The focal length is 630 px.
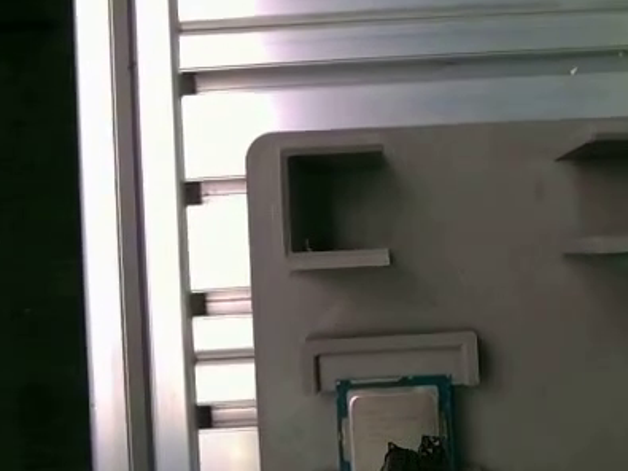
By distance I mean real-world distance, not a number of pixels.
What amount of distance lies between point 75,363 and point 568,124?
105.6cm

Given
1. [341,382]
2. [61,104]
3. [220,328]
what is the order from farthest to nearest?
[61,104] > [220,328] > [341,382]

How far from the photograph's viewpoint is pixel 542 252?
21.3cm

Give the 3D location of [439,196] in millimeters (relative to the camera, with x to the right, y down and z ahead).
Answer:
(44, -14, 217)

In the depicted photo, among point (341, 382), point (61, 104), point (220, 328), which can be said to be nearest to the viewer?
point (341, 382)

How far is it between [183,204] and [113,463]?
9.6cm

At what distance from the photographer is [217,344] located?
0.756 ft

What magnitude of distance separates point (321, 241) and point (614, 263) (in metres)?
0.103

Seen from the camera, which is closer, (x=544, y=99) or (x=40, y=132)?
(x=544, y=99)

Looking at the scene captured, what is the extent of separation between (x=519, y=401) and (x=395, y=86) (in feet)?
0.394

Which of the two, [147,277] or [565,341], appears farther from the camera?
[147,277]

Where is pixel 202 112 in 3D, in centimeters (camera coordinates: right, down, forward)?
(-4.0, -4.5, 23.3)

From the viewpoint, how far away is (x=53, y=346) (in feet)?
3.668

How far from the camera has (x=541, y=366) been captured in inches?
8.35

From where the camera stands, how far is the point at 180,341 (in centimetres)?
23.2

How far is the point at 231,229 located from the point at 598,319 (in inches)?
5.27

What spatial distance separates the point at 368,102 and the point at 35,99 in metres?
1.052

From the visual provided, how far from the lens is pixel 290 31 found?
9.08 inches

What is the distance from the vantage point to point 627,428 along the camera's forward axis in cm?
20.9

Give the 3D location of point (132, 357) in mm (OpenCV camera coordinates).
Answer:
(-64, 44, 234)

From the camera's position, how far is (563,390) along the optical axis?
211 mm

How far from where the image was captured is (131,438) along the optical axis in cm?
23.3

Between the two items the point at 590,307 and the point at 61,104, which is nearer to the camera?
the point at 590,307
